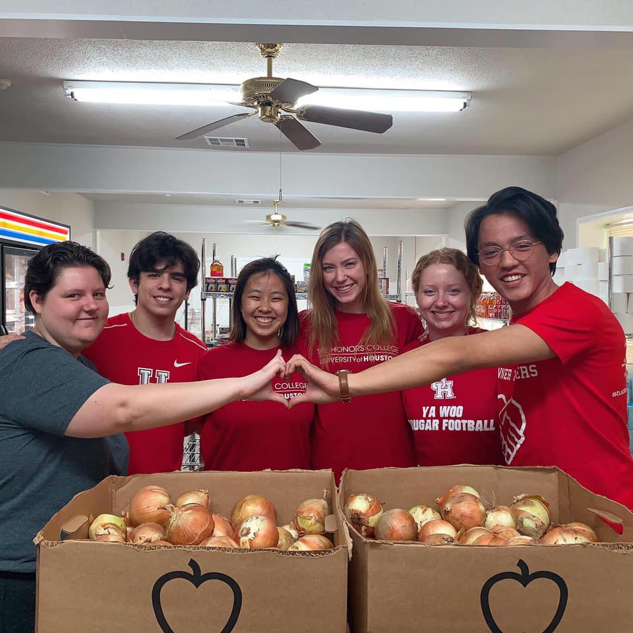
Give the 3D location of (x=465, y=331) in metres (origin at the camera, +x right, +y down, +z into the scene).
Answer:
(0.54, 0.05, 2.12)

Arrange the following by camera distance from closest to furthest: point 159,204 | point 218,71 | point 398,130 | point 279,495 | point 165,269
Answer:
point 279,495 < point 165,269 < point 218,71 < point 398,130 < point 159,204

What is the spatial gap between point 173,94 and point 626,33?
3285mm

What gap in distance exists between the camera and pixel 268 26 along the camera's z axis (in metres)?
2.51

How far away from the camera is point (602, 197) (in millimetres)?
5824

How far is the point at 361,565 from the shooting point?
2.90 ft

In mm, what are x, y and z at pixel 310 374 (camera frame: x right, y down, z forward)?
(-16, 146, 1470)

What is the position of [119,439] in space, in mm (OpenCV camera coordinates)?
(-495, 308, 1473)

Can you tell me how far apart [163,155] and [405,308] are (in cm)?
518

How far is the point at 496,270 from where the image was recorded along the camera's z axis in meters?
1.55

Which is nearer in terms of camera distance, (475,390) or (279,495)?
(279,495)

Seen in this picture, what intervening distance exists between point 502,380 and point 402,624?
0.97 metres

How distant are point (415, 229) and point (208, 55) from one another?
6950mm

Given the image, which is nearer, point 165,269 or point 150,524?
point 150,524

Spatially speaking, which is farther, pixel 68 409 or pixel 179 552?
pixel 68 409

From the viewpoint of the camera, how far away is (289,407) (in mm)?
1509

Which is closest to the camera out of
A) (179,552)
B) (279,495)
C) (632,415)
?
(179,552)

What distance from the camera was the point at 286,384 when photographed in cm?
205

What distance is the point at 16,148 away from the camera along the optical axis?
21.4 feet

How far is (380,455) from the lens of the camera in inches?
81.7

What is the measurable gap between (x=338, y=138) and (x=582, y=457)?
529 centimetres

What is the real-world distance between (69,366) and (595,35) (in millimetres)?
2517

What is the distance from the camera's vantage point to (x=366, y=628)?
2.83ft
